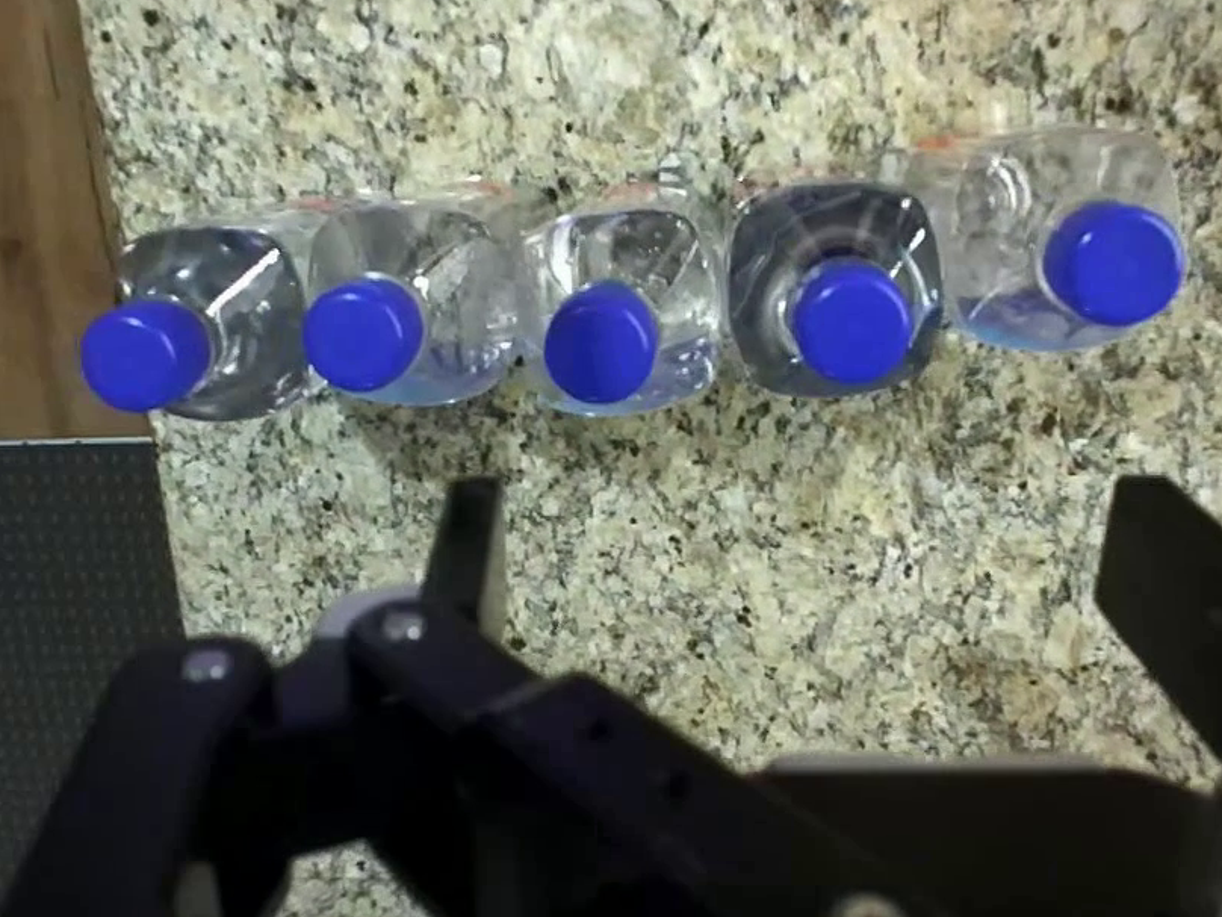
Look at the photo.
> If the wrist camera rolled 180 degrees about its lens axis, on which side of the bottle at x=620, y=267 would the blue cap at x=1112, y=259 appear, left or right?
left
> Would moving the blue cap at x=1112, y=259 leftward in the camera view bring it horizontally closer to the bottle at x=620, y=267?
yes
